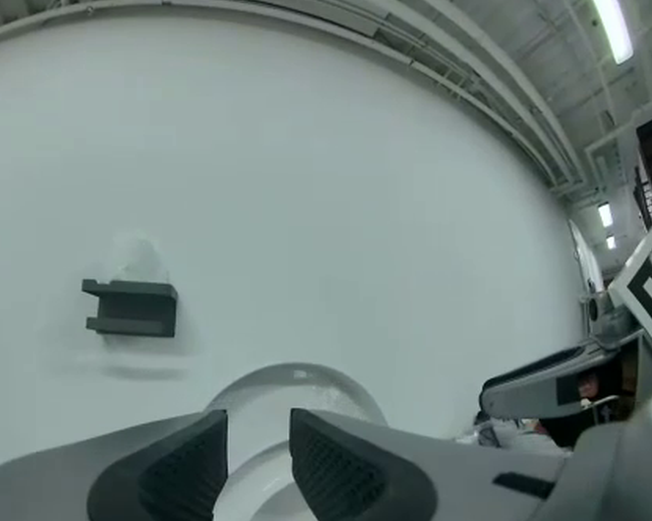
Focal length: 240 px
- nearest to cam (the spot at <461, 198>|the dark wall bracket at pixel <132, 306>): the dark wall bracket at pixel <132, 306>
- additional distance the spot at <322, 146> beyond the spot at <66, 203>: 41 centimetres
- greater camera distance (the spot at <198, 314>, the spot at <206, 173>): the spot at <206, 173>
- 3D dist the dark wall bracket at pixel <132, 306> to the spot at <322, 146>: 71 centimetres
